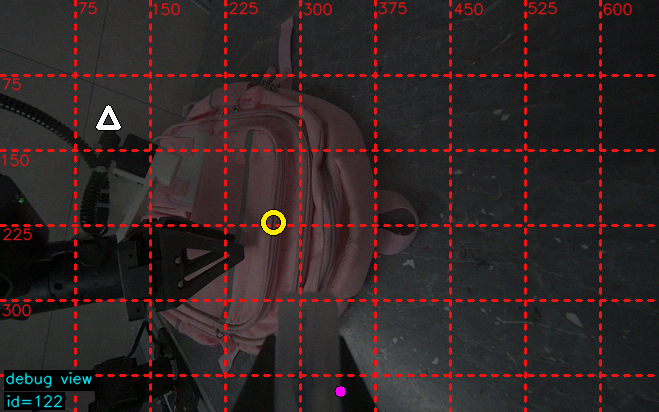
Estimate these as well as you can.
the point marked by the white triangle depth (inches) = 21.3
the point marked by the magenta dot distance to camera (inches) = 2.5
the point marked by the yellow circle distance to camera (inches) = 10.1
